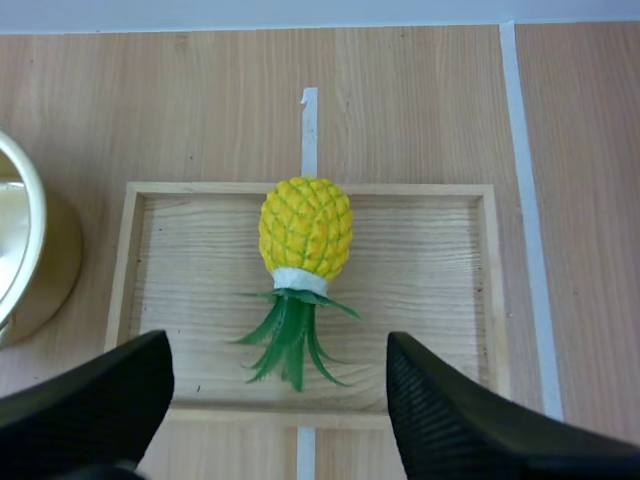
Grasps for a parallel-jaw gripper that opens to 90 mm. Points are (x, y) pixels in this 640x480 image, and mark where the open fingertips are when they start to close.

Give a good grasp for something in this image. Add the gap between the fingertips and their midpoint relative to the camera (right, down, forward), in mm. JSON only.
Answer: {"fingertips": [[239, 258], [369, 274]], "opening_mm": 85, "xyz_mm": [-12, 15, 248]}

